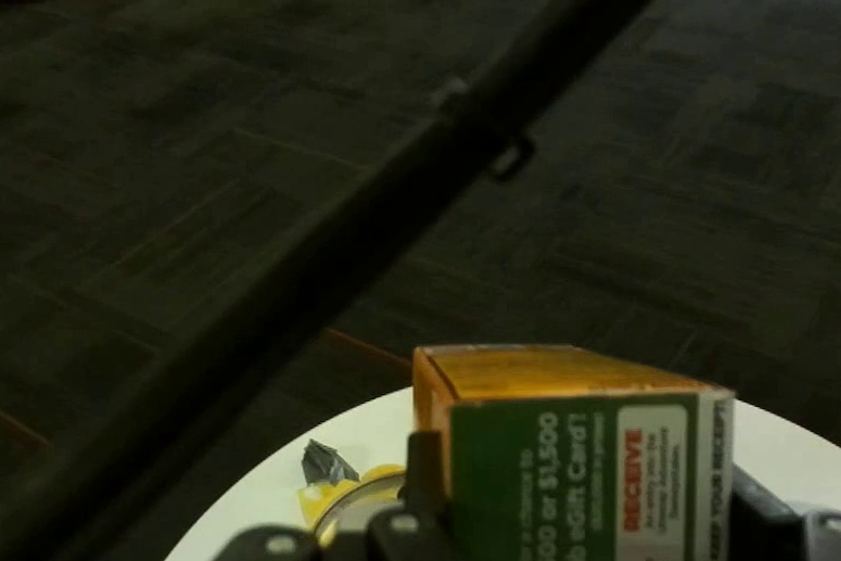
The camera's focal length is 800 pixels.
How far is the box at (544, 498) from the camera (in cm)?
13.7
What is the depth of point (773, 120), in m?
2.409
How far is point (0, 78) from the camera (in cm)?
313.9
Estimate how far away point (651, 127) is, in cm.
244.5
